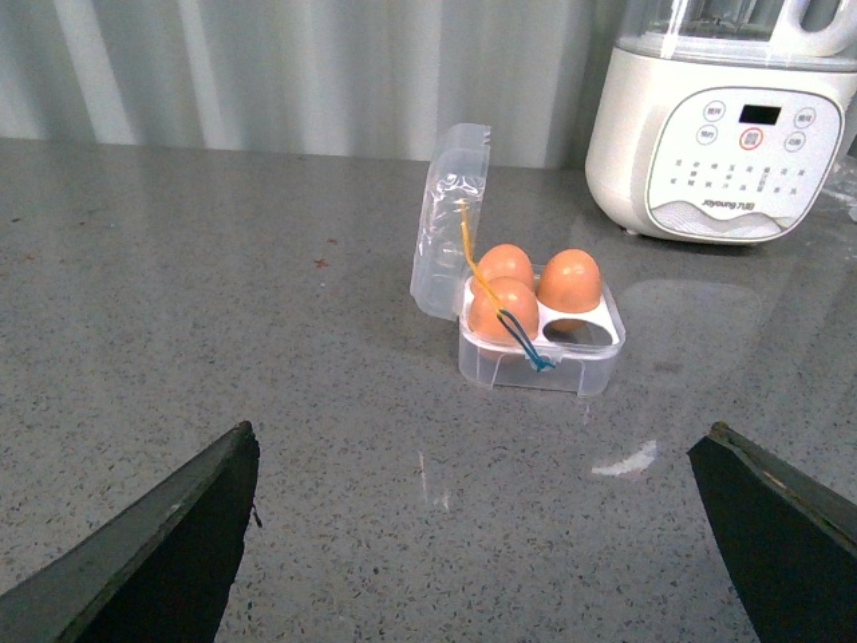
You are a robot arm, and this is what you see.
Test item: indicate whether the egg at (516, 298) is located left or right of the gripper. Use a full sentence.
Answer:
To reach the egg at (516, 298), the hand has to go right.
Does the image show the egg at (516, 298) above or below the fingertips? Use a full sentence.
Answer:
In the image, the egg at (516, 298) is above the fingertips.
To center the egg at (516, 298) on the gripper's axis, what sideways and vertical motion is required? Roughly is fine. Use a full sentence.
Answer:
The alignment correction needed for the egg at (516, 298) in the end effector's frame is 2 inches right and 3 inches down.
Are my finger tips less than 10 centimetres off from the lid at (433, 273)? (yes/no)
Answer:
no
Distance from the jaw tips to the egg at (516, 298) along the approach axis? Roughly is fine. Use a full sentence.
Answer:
Measured along the approach axis, the fingertips are short of the egg at (516, 298) by 8 inches.
